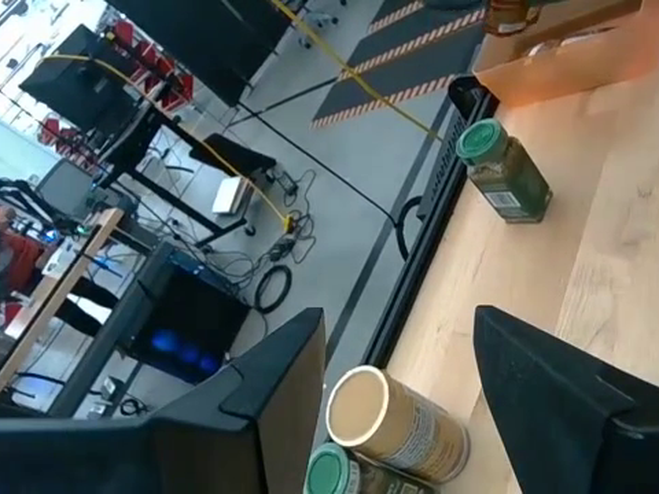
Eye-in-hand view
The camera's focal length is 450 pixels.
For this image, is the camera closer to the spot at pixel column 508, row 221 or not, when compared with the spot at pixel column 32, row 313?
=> Yes
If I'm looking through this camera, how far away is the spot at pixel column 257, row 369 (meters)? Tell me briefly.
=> Estimated at 0.071 m.
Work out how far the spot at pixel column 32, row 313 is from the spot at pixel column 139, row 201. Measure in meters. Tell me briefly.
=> Somewhere around 1.392 m.
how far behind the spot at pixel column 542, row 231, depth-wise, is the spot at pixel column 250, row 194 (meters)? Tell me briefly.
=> 2.815 m more distance.
